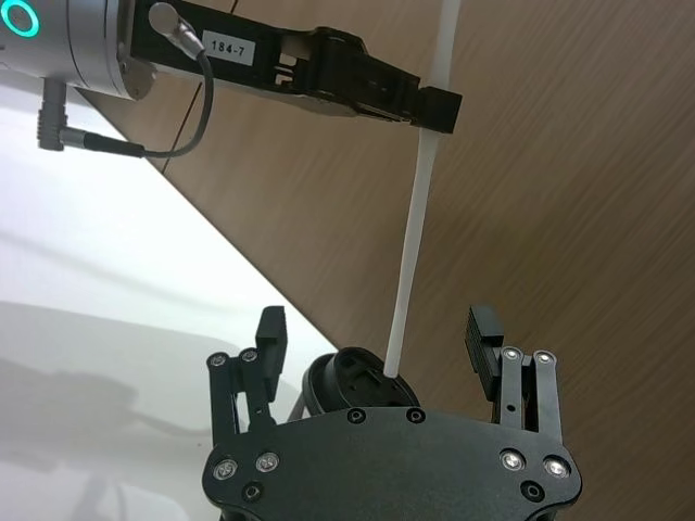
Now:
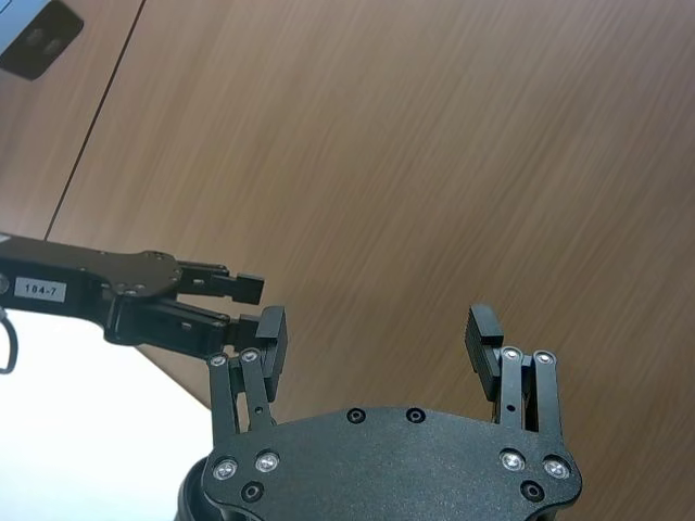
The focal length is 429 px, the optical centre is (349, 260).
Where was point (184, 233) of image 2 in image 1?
[304, 149]
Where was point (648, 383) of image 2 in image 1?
out of view
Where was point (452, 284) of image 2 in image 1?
[599, 215]
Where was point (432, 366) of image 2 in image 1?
[563, 303]
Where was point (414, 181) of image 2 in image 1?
[567, 96]
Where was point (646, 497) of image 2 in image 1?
out of view
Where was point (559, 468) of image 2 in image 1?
on the gripper
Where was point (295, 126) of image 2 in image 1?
[433, 34]
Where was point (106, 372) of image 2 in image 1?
[225, 277]
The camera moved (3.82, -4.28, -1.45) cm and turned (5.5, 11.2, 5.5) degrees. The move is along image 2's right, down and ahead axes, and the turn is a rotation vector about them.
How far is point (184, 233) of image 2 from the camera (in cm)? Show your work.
In image 1: (304, 149)
Lens distortion: small
Without the rotation = (304, 149) rotated by (-5.5, -11.2, -5.5) degrees = (209, 197)
Parallax in y = 197 − 233 = -36 px
Pixels from centre = 197 − 260 = -63 px
Depth = (focal length × move down − pixels from centre × move ahead) ÷ parallax = (429 × (-4.28) − (-63) × (-1.45)) ÷ (-36) = (-1836.12 − 91.35) ÷ (-36) = -1927.47 ÷ (-36) = 53.5 cm
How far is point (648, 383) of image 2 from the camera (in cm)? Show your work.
In image 1: out of view, so can't triangulate
Estimated depth ≈ 36.6 cm
